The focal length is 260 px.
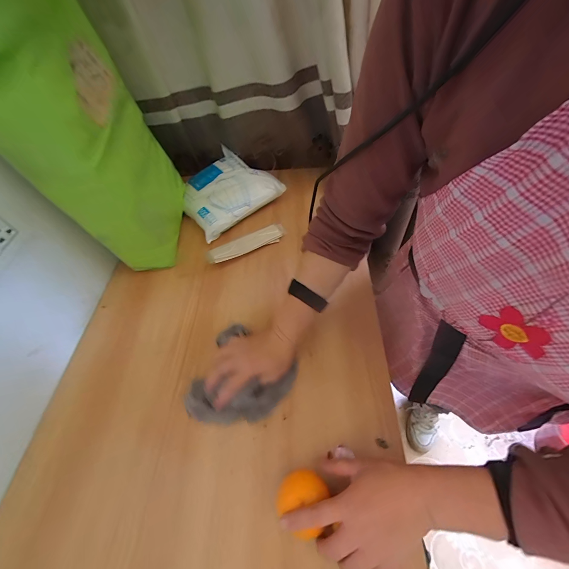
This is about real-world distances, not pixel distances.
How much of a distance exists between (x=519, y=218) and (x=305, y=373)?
370mm

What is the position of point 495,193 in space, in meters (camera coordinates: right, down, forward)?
(0.145, -0.063, 0.180)

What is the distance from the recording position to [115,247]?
21.18 inches

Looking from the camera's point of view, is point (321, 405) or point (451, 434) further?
point (451, 434)

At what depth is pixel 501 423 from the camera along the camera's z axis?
0.465 meters

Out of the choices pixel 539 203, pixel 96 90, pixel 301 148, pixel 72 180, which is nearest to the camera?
pixel 539 203

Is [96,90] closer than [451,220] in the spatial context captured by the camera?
No

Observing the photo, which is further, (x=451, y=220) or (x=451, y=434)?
(x=451, y=434)

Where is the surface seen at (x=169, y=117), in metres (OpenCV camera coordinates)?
(-0.289, -0.419, 0.656)

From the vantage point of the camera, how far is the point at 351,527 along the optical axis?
29.0 centimetres

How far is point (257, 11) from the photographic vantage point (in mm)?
527

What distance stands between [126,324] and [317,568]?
0.498 m

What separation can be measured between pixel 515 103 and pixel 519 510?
0.344 meters

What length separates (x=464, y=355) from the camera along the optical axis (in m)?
0.355

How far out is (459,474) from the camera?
28.1cm

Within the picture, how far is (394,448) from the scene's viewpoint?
1.269ft

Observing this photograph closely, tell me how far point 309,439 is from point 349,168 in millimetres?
389

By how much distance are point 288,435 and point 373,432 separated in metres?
0.132

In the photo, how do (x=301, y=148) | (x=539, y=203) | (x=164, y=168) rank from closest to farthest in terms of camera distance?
(x=539, y=203) < (x=164, y=168) < (x=301, y=148)

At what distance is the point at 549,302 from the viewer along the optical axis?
18.2cm

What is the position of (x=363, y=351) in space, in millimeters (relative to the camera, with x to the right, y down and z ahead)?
(148, 125, 492)

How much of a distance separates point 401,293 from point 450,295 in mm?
239

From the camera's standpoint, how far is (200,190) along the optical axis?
0.675 meters
